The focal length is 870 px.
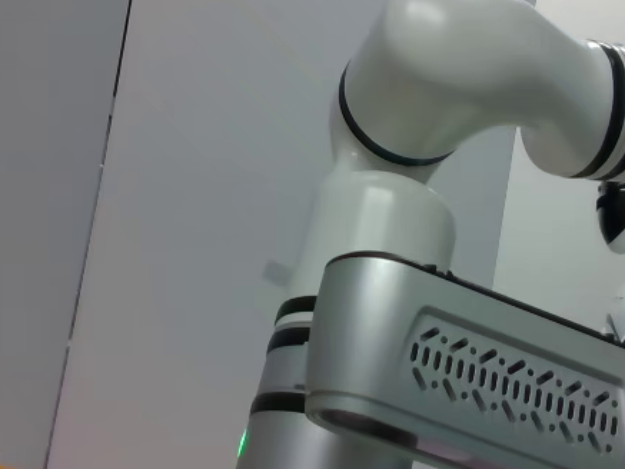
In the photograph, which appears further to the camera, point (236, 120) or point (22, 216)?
point (236, 120)

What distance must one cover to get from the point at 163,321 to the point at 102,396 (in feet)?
0.310

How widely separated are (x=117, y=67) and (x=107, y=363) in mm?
296

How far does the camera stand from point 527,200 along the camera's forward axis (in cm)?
252.6

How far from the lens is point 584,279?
248.0 centimetres

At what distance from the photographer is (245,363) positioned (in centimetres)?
83.3

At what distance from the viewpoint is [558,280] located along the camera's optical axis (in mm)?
2490

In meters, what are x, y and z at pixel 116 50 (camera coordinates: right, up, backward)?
(-0.195, 0.183, -0.875)

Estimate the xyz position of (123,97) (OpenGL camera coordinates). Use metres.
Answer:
(-0.189, 0.137, -0.877)

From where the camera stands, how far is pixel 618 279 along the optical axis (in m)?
2.467

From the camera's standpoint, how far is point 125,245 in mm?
863

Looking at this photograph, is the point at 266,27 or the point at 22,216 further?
the point at 266,27

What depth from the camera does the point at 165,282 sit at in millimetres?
855

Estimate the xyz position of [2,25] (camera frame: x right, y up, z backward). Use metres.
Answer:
(-0.243, 0.164, -0.690)

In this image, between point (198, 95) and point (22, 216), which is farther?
point (198, 95)

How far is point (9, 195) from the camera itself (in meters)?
0.732

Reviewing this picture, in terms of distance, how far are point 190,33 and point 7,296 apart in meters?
0.315

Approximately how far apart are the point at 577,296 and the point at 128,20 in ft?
6.198

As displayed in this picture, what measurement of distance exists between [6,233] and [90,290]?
0.474 feet

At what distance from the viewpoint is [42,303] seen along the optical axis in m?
0.810

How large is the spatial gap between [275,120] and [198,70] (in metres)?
0.094
